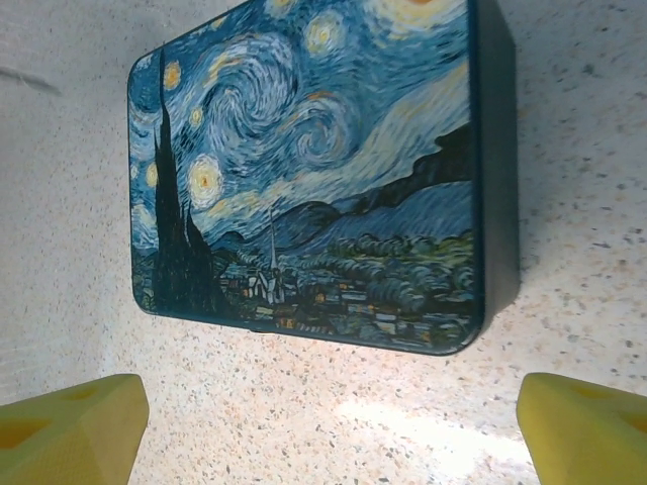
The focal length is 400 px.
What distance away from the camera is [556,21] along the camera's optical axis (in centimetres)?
15.8

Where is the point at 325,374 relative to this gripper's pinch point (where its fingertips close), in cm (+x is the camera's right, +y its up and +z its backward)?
(-0.1, -3.8, -13.3)

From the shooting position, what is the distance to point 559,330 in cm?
15.9

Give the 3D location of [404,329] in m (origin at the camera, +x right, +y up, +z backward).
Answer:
(0.024, -0.025, -0.118)

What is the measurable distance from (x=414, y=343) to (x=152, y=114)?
0.16 m

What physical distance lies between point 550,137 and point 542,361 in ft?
0.30

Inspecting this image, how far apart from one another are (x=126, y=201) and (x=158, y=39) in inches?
5.34

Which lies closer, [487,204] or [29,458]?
[29,458]

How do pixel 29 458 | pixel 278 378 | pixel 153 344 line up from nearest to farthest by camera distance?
1. pixel 29 458
2. pixel 278 378
3. pixel 153 344

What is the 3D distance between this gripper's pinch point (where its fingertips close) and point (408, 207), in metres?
0.06

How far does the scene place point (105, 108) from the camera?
36.3 cm

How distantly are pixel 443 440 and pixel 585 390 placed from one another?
126 mm

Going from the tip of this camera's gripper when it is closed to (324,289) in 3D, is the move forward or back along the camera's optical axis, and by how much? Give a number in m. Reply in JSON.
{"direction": "forward", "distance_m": 0.042}

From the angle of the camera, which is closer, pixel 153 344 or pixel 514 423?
pixel 514 423

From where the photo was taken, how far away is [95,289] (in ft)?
1.24

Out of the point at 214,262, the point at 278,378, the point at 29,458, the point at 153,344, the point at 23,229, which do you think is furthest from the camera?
the point at 23,229

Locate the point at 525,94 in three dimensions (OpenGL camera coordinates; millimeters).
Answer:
(84, 64, -165)

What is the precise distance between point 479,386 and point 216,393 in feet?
0.60

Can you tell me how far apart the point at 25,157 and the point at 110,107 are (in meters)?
0.21

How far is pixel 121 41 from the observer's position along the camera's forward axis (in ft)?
1.14

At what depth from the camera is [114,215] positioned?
35.6 centimetres

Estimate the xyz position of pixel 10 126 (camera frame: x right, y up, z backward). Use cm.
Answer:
(-40.3, 15.4, -50.3)

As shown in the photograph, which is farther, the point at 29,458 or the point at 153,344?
the point at 153,344

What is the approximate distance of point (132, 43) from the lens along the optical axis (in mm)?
336

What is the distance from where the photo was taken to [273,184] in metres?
0.15

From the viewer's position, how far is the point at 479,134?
0.11 meters

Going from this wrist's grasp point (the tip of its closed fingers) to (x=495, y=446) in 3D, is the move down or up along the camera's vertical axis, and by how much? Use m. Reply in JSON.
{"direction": "down", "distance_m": 0.054}
